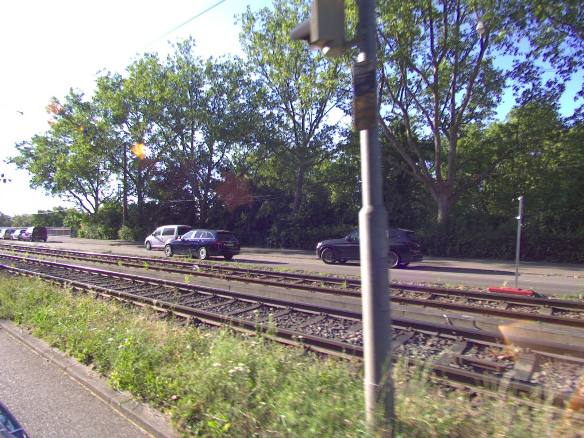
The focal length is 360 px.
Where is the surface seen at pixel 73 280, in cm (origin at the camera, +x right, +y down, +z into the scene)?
(-648, 177, 1049)

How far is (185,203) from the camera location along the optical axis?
33.2 metres

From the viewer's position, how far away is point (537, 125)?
24.4 metres

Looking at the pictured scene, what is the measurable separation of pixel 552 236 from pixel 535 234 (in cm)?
64

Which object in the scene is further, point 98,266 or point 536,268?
point 536,268

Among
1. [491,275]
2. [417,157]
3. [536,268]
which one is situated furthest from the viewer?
[417,157]

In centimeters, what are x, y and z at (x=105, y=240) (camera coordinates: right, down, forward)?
(-2241, 253, 4272)

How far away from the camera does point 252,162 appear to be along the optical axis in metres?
40.2

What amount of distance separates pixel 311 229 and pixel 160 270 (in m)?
14.9

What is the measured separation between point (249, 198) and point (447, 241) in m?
15.5

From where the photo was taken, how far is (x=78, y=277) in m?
11.3

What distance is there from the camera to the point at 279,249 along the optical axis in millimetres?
26155

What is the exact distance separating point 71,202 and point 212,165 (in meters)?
23.9

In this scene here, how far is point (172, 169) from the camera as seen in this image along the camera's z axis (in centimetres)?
3559

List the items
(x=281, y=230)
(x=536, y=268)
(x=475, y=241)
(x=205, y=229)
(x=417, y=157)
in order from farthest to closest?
(x=205, y=229) > (x=281, y=230) > (x=417, y=157) > (x=475, y=241) > (x=536, y=268)

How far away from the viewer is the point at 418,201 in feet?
84.5

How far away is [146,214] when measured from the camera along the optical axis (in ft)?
118

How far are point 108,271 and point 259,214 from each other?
1483 centimetres

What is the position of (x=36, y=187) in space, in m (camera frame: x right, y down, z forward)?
(-27.77, -3.39, 38.26)

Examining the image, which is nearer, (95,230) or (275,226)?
(275,226)

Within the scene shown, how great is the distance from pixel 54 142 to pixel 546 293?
5338 centimetres

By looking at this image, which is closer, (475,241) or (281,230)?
(475,241)

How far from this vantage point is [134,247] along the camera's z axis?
110 feet
